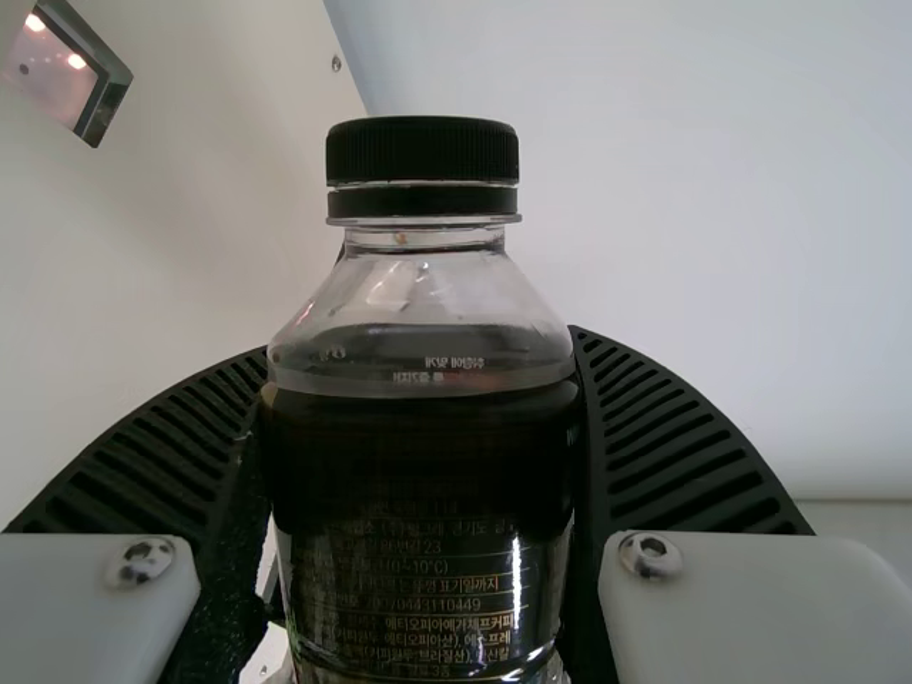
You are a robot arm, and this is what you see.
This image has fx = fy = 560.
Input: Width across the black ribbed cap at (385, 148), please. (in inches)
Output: 0.4 in.
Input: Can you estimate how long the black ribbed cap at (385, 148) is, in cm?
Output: 3.5 cm.
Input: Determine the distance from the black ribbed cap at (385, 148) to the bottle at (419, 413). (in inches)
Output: 1.8 in.
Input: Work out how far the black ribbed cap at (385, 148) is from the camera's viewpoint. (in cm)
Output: 9.6 cm.
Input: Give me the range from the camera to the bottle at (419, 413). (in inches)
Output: 3.5 in.
